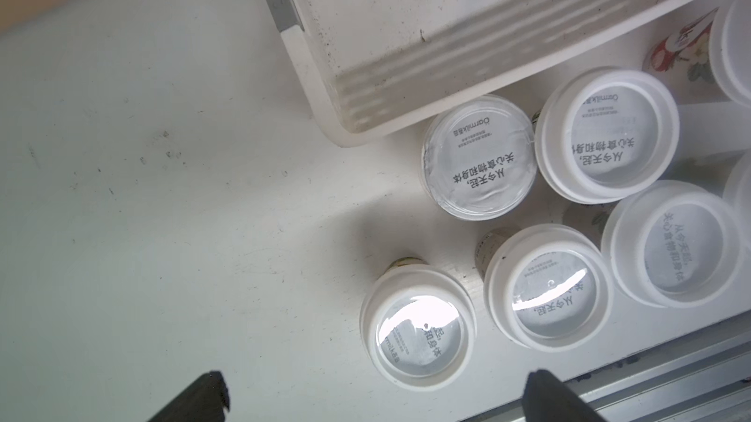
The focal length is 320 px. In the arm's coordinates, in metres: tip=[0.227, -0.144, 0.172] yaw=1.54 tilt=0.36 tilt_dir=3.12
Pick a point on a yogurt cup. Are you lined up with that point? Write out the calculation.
Yogurt cup: pixel (418, 316)
Going straight down, the gripper lands at: (377, 277)
Error right in the image ≈ 0.024 m
Error up in the image ≈ -0.017 m
Image right, in the arm's axes = (cos(yaw), sin(yaw)) = (cos(1.54), sin(1.54)) = (0.031, 1.000)
Image up, in the arm's axes = (-sin(yaw), cos(yaw)) = (-1.000, 0.031)
Move = error right × image right + error up × image up = 0.024 × (0.031, 1.000) + (-0.017) × (-1.000, 0.031) = (0.018, 0.023) m
Target = tip + move = (0.227, -0.144) + (0.018, 0.023) = (0.245, -0.121) m
Distance to move = √(0.018² + 0.023²) = 0.029 m
Lined up (within 0.02 m)? 0.029 ≥ 0.02, so no
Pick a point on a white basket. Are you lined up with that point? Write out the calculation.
White basket: pixel (468, 9)
Going straight down, the gripper lands at: (377, 277)
Error right in the image ≈ 0.067 m
Error up in the image ≈ 0.172 m
Image right, in the arm's axes = (cos(yaw), sin(yaw)) = (cos(1.54), sin(1.54)) = (0.031, 1.000)
Image up, in the arm's axes = (-sin(yaw), cos(yaw)) = (-1.000, 0.031)
Move = error right × image right + error up × image up = 0.067 × (0.031, 1.000) + 0.172 × (-1.000, 0.031) = (-0.170, 0.072) m
Target = tip + move = (0.227, -0.144) + (-0.170, 0.072) = (0.057, -0.072) m
Distance to move = √((-0.170)² + 0.072²) = 0.185 m
Lined up (within 0.02 m)? 0.185 ≥ 0.02, so no
